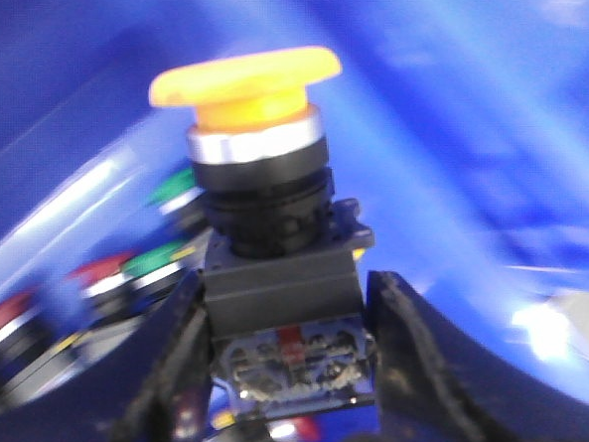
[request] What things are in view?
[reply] There are dark gripper fingers, a black part with a yellow-orange top, several parts with red, green and black colouring, and a blue container.
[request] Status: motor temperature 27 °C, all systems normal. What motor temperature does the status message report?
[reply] The motor temperature is 27 °C.
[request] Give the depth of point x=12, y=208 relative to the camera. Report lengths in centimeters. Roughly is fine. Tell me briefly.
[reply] Roughly 32 centimetres from the viewpoint.
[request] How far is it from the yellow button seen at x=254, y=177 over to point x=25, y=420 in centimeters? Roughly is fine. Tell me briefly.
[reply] Around 6 centimetres, point to point.
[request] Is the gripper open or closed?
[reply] The gripper is closed on a part.
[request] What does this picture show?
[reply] A dark gripper is holding a black part with a yellow-orange top and a silver band, with a blue surface and other small parts blurred behind it.
